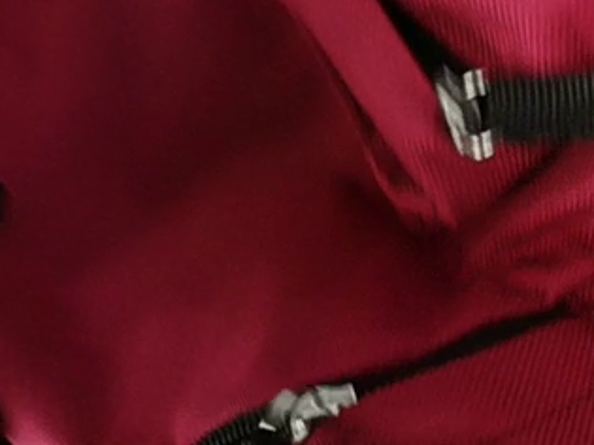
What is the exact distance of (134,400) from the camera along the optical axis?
142 millimetres

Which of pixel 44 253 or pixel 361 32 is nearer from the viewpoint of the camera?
pixel 361 32

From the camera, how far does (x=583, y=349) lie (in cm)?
11.5

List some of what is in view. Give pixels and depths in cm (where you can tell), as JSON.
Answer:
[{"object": "student bag", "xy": [244, 85]}, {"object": "metal slider", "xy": [302, 408], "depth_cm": 12.4}]

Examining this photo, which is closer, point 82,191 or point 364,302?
point 364,302

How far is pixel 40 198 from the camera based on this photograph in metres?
0.168

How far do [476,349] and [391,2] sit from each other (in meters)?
0.068

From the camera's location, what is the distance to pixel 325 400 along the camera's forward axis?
0.403 ft

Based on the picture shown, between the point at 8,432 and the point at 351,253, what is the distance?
9.7cm

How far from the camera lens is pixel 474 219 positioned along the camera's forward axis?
124 millimetres

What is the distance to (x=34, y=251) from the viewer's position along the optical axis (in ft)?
0.545

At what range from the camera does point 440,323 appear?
0.408 feet

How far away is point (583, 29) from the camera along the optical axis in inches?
3.91

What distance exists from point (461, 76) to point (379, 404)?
65 mm

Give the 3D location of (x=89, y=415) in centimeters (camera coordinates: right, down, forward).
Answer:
(-4.8, 4.6, 14.3)

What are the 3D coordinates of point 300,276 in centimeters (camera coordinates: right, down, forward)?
(0.1, 1.2, 14.0)

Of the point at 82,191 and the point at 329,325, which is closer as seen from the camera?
the point at 329,325
